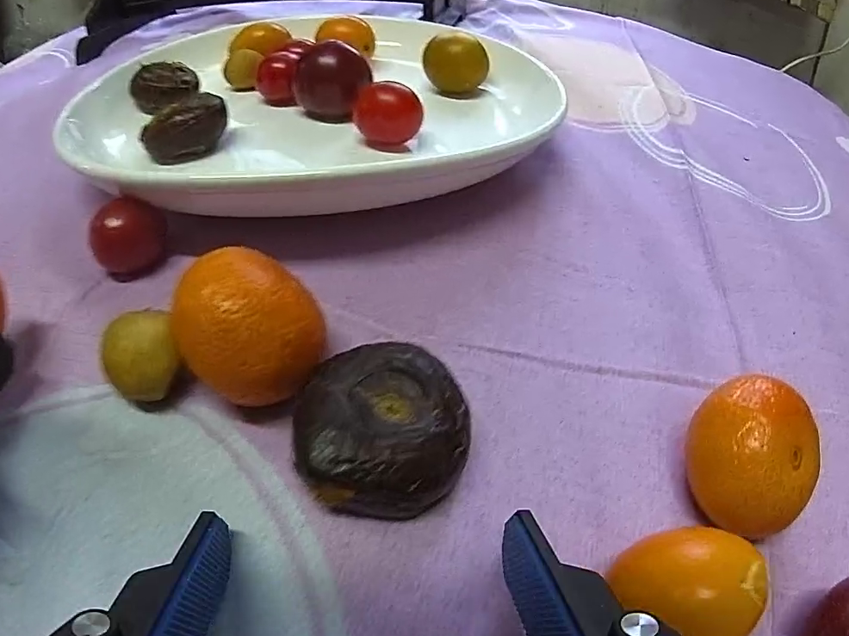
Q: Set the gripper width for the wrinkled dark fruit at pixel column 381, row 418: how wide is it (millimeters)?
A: 41 millimeters
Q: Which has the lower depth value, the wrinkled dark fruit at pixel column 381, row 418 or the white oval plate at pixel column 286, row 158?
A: the wrinkled dark fruit
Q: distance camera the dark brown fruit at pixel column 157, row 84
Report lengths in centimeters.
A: 24.8 centimeters
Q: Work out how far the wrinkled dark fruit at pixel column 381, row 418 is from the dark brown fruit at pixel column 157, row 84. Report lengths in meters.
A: 0.250 meters
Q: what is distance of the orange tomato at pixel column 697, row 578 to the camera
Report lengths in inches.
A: 3.5 inches
